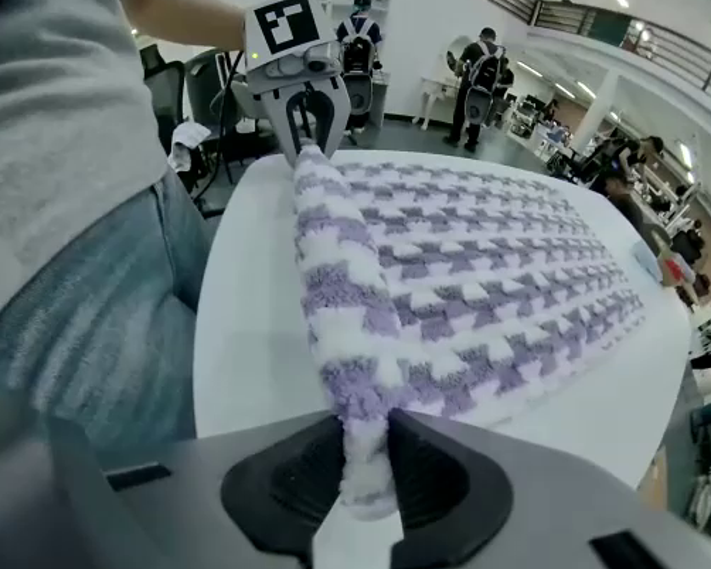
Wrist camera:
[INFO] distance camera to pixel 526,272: 8in
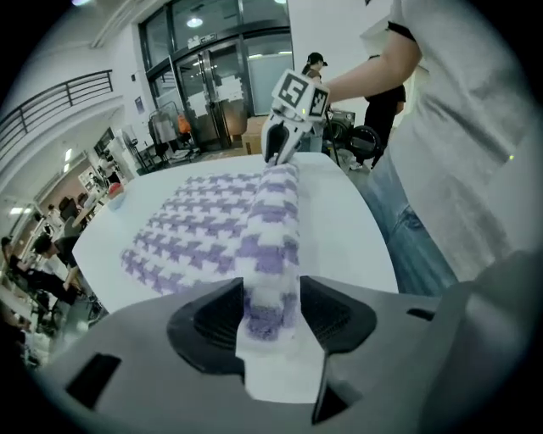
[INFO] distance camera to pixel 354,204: 9in
